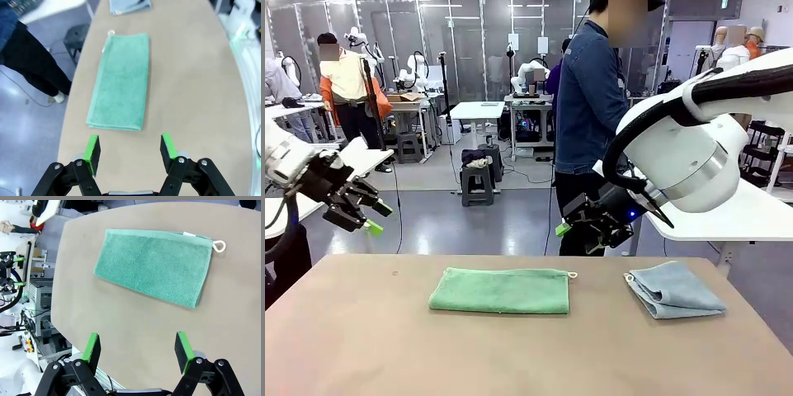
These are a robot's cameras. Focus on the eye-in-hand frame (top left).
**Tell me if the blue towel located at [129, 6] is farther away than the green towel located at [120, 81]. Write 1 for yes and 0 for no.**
1

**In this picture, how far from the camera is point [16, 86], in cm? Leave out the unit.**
174.5

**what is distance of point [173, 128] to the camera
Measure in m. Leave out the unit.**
0.390

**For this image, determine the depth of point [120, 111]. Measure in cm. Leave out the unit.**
43.0

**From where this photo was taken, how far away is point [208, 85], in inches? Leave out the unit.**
16.6

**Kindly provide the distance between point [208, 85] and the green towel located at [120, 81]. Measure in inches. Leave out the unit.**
11.0

